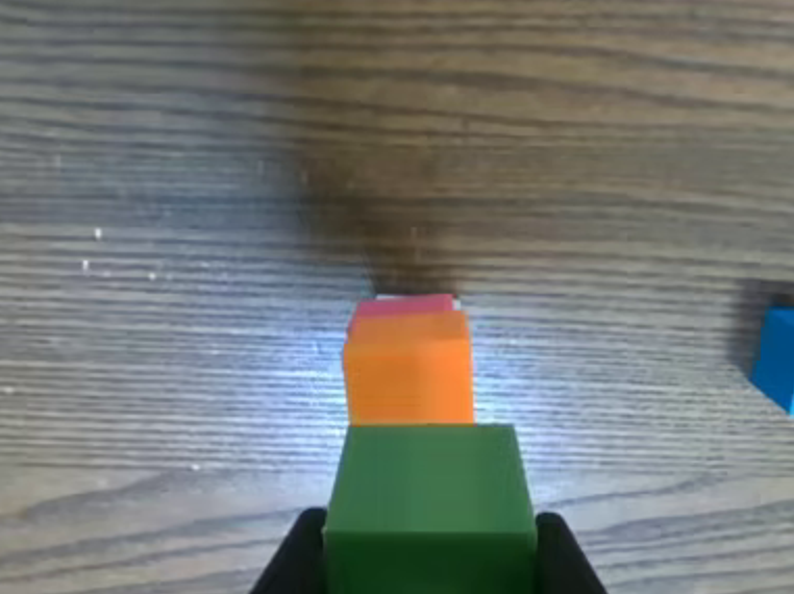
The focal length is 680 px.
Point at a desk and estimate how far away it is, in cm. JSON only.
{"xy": [9, 190], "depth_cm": 20.4}
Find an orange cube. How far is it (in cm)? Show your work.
Location: (409, 369)
Edges: (344, 371), (469, 366)
Size in the image = sqrt((469 - 344)**2 + (371 - 366)**2) = 125 px
Physical size ~ 2.6 cm
Distance = focal length * physical size / size in the image = 680 * 2.6 / 125 = 14.1 cm
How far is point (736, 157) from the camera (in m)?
0.200
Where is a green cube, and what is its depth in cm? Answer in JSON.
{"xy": [428, 549], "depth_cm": 8.7}
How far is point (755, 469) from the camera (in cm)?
22.9
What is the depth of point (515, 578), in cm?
8.8
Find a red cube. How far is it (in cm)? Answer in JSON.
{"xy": [403, 305], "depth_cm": 17.5}
